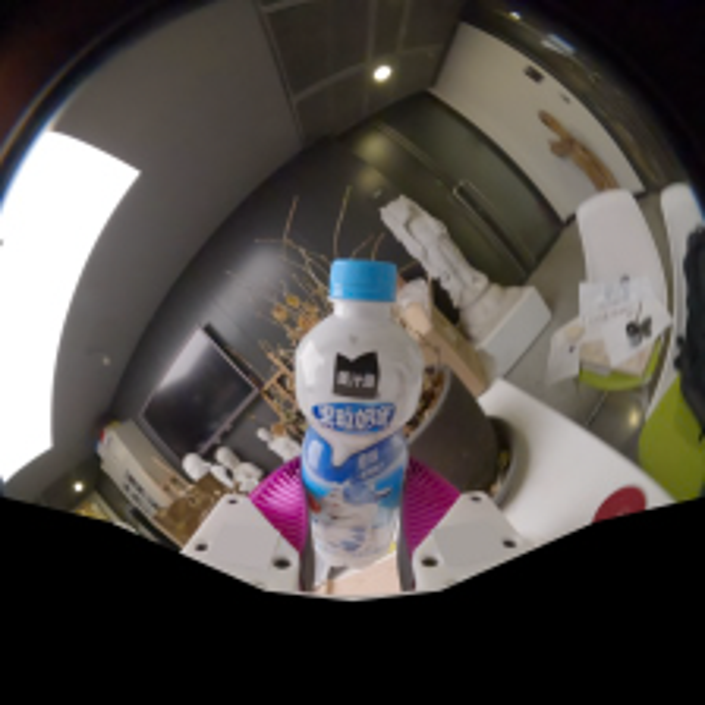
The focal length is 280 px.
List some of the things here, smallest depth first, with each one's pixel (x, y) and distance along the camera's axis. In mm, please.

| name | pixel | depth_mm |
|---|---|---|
| dark plant pot | [457, 439] | 350 |
| white pedestal | [527, 319] | 1803 |
| white statue | [483, 303] | 1883 |
| white statue | [278, 445] | 2344 |
| flat screen television | [203, 388] | 2492 |

